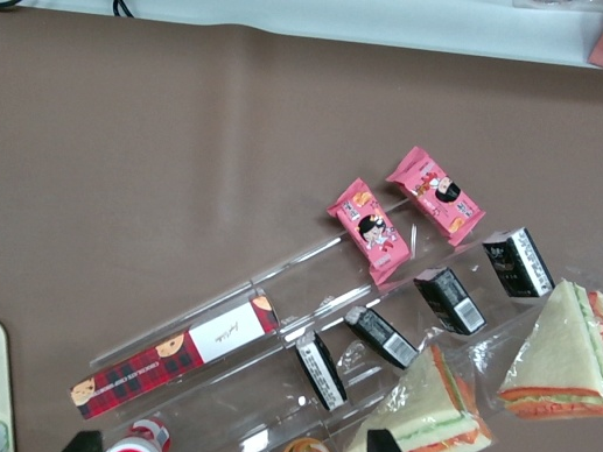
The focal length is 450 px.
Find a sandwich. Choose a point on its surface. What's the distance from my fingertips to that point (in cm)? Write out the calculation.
Where the fingertips would meet: pixel (239, 434), depth ~ 15.5 cm
Sandwich: pixel (569, 372), depth ~ 38.6 cm
Forward = object depth - fingertip depth = 38.6 - 15.5 = 23.1 cm
Right of the fingertips ~ 27.2 cm
Down from the fingertips ~ 2.7 cm
Total distance = sqrt(forward**2 + right**2 + down**2) = sqrt(23.1**2 + 27.2**2 + 2.7**2) = 35.8 cm
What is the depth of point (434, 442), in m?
0.38
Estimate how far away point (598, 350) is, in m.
0.39
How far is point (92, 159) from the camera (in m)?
0.60
